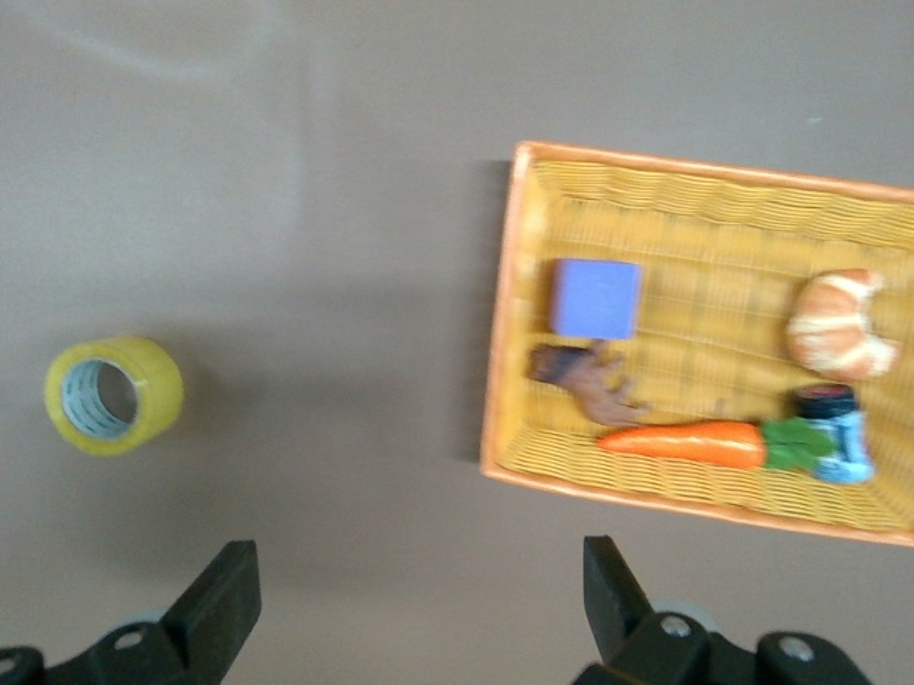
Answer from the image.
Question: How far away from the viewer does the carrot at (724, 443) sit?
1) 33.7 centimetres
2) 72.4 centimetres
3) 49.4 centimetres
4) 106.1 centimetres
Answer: 3)

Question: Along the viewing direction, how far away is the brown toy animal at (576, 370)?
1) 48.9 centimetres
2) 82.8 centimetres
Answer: 1)

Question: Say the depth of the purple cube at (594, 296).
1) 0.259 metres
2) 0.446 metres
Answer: 2)

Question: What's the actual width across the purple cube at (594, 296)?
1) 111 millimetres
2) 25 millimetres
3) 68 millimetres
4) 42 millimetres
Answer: 3)

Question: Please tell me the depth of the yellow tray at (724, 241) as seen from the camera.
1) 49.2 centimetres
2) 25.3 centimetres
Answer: 1)

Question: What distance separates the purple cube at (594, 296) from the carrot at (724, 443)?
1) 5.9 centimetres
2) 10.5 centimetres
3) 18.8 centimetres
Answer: 3)

